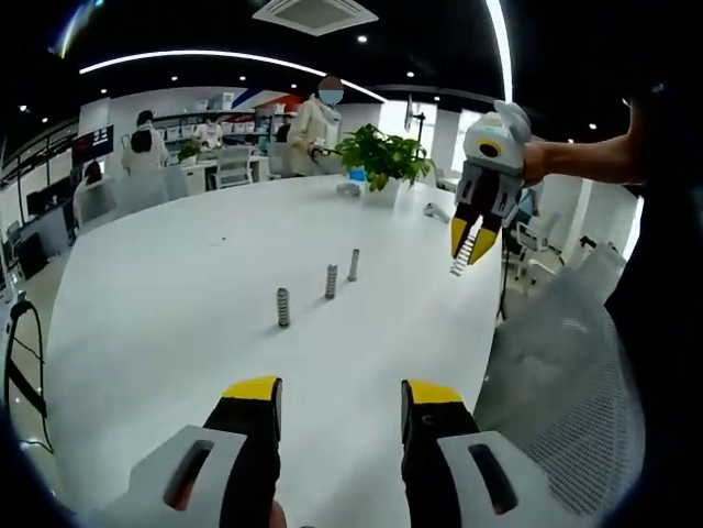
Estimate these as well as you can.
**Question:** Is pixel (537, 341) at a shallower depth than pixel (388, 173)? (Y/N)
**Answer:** Y.

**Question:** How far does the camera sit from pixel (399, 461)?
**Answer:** 161 millimeters.

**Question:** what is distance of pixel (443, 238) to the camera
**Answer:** 693 millimeters.

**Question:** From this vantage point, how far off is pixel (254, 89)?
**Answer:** 4181 millimeters.

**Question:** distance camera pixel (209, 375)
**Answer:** 213 millimeters.

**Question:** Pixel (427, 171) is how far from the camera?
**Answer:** 891 millimeters.

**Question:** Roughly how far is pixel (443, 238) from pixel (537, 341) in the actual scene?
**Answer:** 506 millimeters.

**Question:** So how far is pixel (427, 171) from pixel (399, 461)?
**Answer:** 1004 millimeters.

